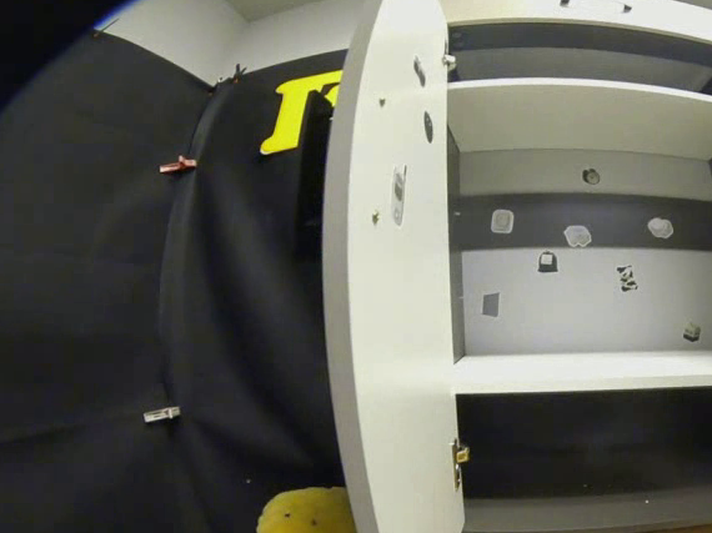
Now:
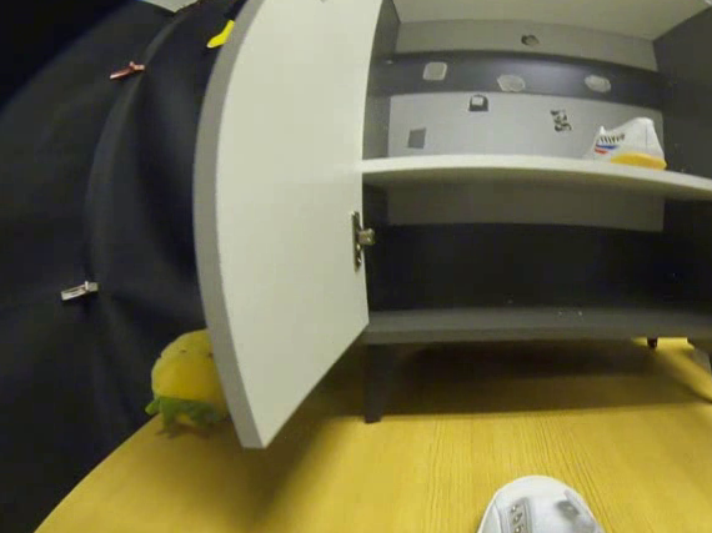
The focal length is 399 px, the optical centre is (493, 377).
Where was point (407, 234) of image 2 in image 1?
[480, 408]
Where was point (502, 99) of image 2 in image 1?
[570, 256]
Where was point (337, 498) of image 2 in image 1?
out of view
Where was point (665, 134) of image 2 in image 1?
out of view
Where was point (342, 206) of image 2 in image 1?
[443, 432]
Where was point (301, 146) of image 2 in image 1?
[414, 424]
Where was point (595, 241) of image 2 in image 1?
[660, 400]
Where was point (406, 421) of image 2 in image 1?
out of view
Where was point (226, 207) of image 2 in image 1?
out of view
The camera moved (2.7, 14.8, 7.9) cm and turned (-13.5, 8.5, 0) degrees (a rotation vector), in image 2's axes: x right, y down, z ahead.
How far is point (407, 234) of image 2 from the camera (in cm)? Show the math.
In image 1: (480, 408)
Lens distortion: too large to triangulate
Depth by eye ≈ 60.4 cm
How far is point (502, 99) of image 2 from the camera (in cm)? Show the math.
In image 1: (570, 256)
Lens distortion: too large to triangulate
Depth by eye ≈ 50.9 cm
